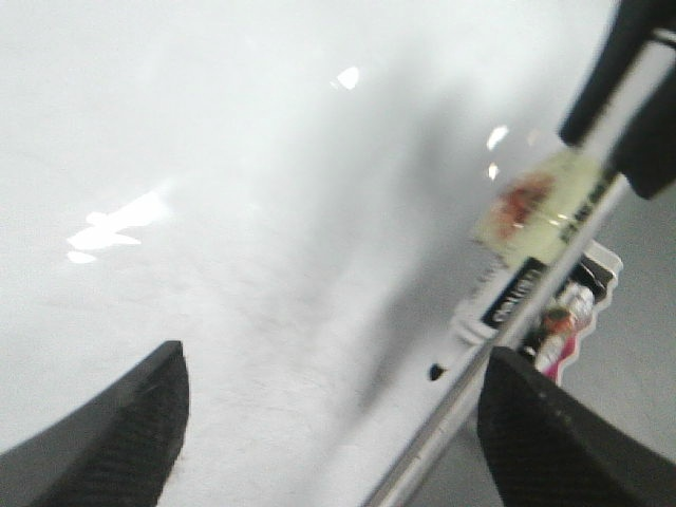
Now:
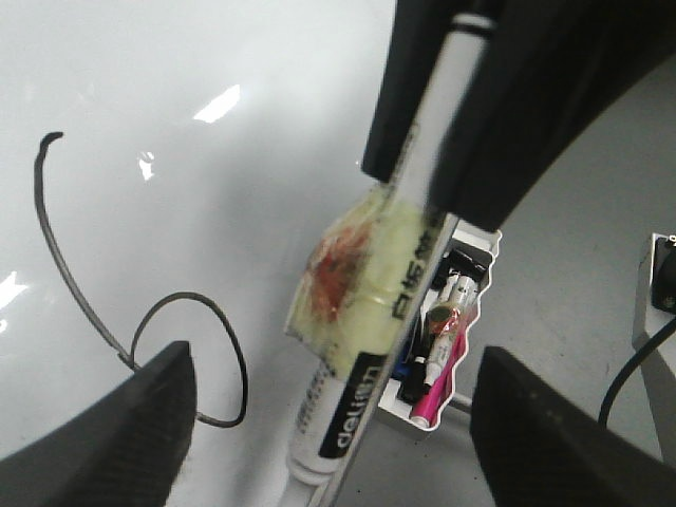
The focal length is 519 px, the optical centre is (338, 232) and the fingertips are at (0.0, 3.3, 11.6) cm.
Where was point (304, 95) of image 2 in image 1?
[505, 76]
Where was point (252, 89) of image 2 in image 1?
[461, 67]
